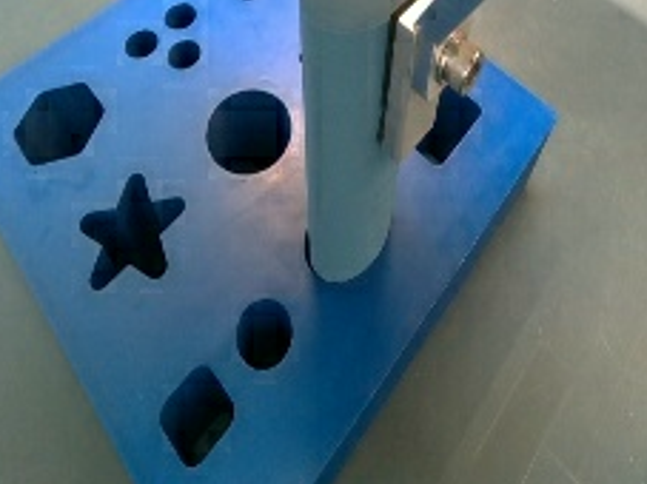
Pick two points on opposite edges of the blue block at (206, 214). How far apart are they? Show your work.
Actual size ~ 23.4 cm
Opposite edges: (7, 75), (408, 356)
Size in pixels = sqrt((408 - 7)**2 + (356 - 75)**2) = 490 px
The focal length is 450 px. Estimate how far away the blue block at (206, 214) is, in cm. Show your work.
Distance from the camera = focal length * actual size / size in pixels = 450 * 23.4 / 490 = 21.5 cm
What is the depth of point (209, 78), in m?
0.24
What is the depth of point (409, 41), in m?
0.11
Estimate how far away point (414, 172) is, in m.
0.22
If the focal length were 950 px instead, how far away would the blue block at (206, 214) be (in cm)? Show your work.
Distance from the camera = focal length * actual size / size in pixels = 950 * 23.4 / 490 = 45.4 cm
